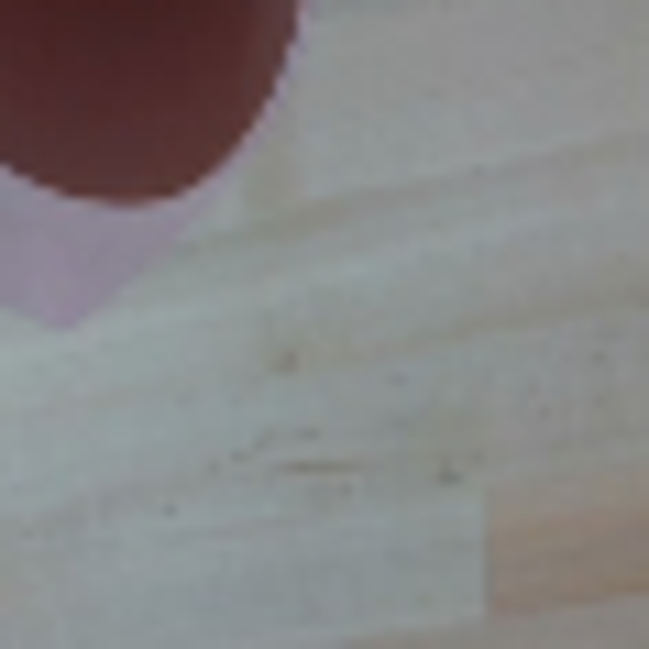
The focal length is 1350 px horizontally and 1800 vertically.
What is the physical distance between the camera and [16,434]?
373 mm

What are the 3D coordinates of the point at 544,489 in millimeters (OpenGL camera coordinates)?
(62, -35, -392)

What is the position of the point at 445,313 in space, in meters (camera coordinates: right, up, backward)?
(0.032, 0.002, -0.371)

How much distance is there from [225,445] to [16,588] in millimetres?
70

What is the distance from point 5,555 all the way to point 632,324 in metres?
0.181

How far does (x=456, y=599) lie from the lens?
15.82 inches

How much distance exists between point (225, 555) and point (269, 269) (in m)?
0.069

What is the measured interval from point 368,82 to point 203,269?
0.057 m

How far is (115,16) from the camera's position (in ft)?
1.021

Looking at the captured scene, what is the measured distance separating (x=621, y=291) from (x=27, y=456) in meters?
0.166

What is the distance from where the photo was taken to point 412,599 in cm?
40.1

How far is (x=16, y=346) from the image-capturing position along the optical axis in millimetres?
365

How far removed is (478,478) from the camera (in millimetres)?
389

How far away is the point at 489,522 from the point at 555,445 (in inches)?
0.99

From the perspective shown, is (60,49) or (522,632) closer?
(60,49)

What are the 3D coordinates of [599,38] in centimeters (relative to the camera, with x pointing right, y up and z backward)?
(6.8, 5.4, -35.0)

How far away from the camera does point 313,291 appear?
0.365 meters

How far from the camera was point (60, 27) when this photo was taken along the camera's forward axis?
30.3 centimetres

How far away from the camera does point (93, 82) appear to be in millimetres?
287
